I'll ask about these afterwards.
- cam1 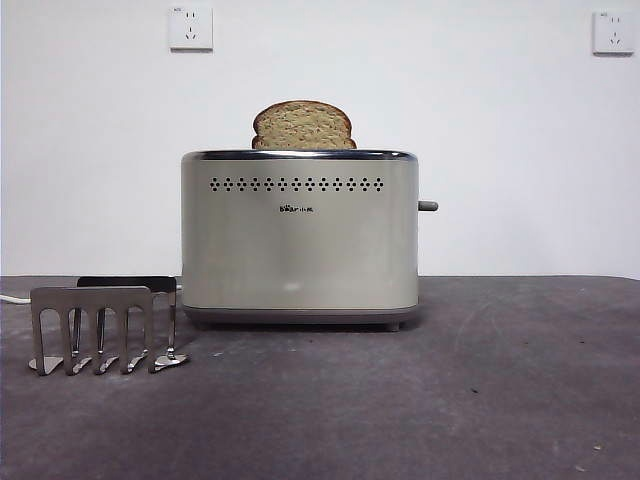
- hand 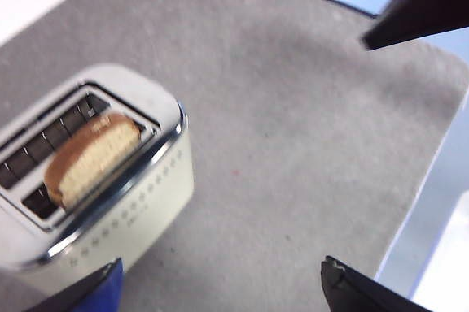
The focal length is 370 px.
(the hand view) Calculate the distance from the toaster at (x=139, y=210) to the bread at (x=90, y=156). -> 10.1 cm
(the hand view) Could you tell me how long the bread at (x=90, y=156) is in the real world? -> 10.1 cm
